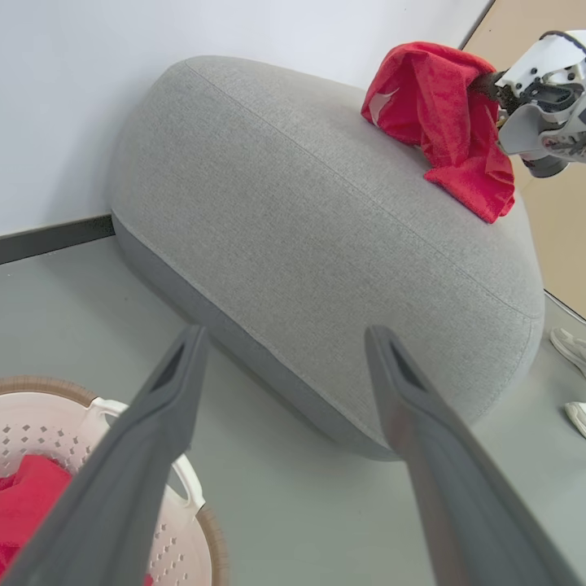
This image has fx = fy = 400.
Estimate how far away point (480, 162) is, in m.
0.442
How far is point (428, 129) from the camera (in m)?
0.446
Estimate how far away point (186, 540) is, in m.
0.277
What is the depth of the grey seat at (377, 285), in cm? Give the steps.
Real size ≈ 52.4 cm
Opposite edges: (134, 112), (514, 383)
Size in pixels = √((514 − 134)² + (383 − 112)²) = 467 px
Distance from the camera = focal length × real size / size in pixels = 400 × 52.4 / 467 = 44.9 cm
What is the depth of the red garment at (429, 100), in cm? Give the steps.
Real size ≈ 17.6 cm
Opposite edges: (381, 66), (507, 156)
Size in pixels = √((507 − 381)² + (156 − 66)²) = 155 px
Distance from the camera = focal length × real size / size in pixels = 400 × 17.6 / 155 = 45.4 cm
